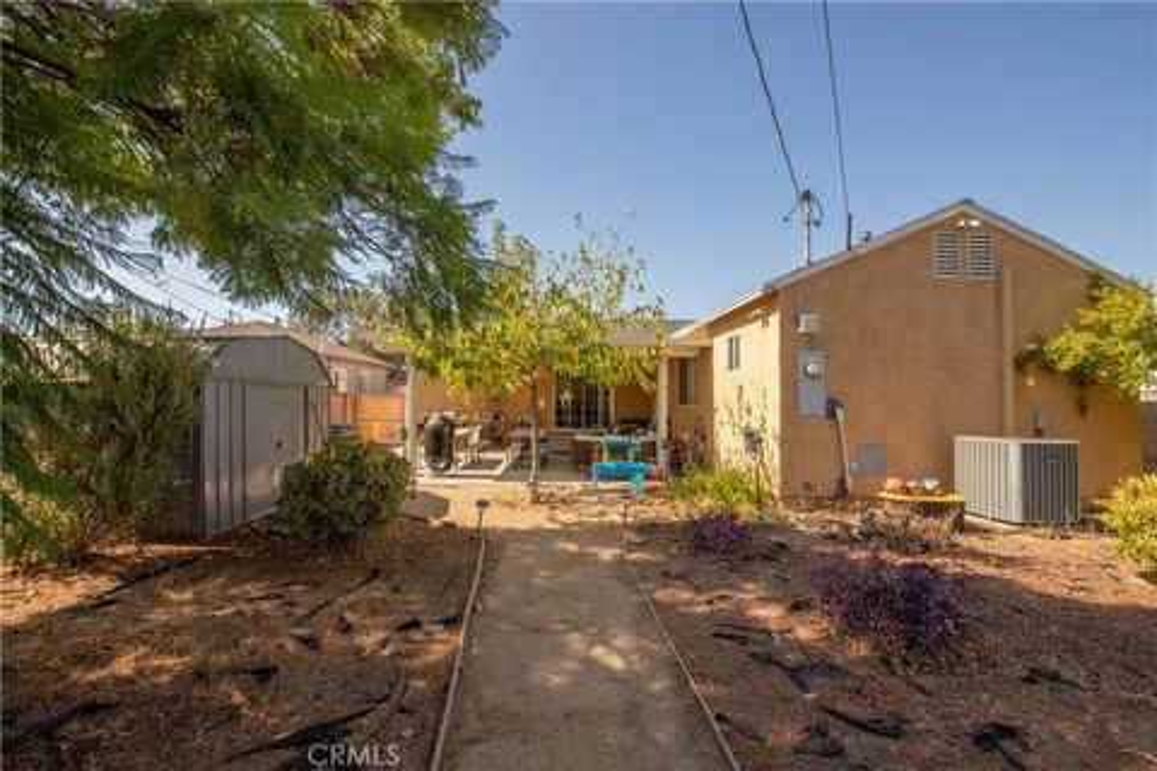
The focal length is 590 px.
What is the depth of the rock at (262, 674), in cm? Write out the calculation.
Opposite edges: (241, 673), (278, 667)
True size ≈ 26.7 cm
Apparent size = √((278 − 241)² + (673 − 667)²) = 37 px
Distance from the camera = focal length × true size / apparent size = 590 × 26.7 / 37 = 425.8 cm
